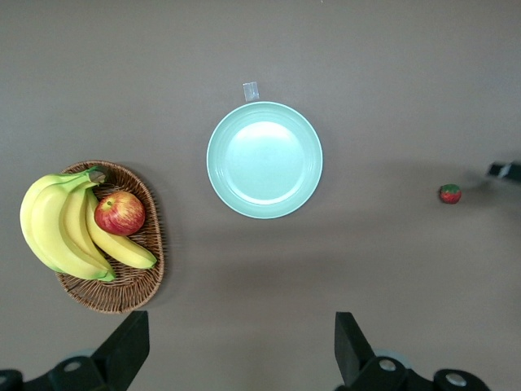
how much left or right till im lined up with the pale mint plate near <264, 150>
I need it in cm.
Compared with the fingertips, the pale mint plate near <264, 150> sits off to the side by 1.3 centimetres right.
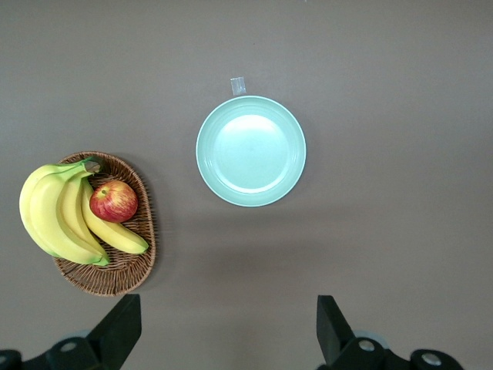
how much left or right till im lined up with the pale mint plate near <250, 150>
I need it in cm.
Compared with the fingertips, the pale mint plate near <250, 150> sits off to the side by 1.3 centimetres right.
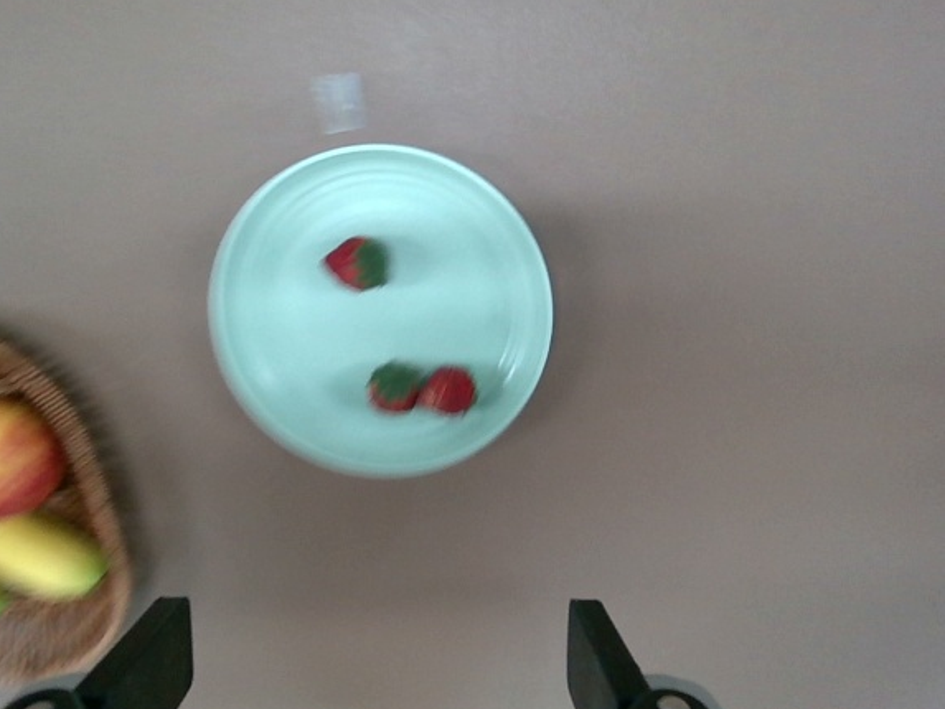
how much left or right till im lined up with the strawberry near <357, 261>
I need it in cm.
Compared with the fingertips, the strawberry near <357, 261> sits off to the side by 2.6 centimetres left.
